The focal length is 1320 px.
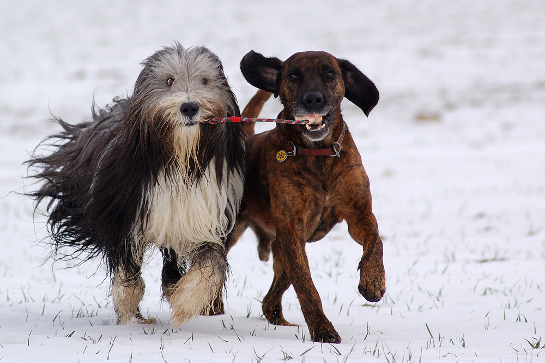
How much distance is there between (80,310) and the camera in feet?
31.9

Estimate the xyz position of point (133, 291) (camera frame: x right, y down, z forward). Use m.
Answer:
(-0.93, 0.74, 8.83)

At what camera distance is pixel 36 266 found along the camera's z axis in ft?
43.5

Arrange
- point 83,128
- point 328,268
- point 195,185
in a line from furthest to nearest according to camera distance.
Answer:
point 328,268 > point 83,128 > point 195,185

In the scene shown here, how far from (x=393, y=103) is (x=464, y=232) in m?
25.2

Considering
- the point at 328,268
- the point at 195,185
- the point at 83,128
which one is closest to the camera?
the point at 195,185

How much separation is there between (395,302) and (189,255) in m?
2.43

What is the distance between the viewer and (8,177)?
27.4 metres

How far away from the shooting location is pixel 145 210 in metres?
8.20

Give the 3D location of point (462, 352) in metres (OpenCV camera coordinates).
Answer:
(0.97, 0.87, 6.73)

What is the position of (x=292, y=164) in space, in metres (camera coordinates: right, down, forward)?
(0.13, -0.11, 8.55)

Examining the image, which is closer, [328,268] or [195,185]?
[195,185]

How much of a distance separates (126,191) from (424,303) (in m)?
3.04

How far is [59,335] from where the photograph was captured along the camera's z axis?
25.1 ft

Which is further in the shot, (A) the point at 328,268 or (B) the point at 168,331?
(A) the point at 328,268

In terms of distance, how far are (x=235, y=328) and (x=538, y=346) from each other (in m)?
2.60

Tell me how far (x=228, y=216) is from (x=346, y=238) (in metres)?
8.99

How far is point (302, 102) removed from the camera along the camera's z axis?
845cm

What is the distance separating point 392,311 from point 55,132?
334cm

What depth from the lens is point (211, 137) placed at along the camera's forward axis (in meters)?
7.97

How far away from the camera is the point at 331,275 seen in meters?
12.4

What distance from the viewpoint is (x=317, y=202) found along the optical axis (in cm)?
849
